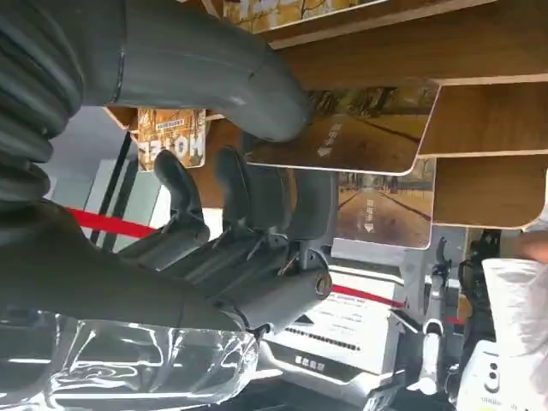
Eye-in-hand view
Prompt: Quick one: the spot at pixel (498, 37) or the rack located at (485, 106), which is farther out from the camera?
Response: rack located at (485, 106)

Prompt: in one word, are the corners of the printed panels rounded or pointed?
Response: rounded

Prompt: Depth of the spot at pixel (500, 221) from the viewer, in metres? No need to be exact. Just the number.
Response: 0.13

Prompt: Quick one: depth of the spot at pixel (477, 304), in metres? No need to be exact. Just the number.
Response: 1.80

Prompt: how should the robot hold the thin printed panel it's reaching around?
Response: grip it gently by the edges between thumb and fingers so it doesn't bend or get scratched.

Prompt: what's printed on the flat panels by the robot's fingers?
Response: they have a picture of a path with autumn-looking trees in brown and yellow tones.

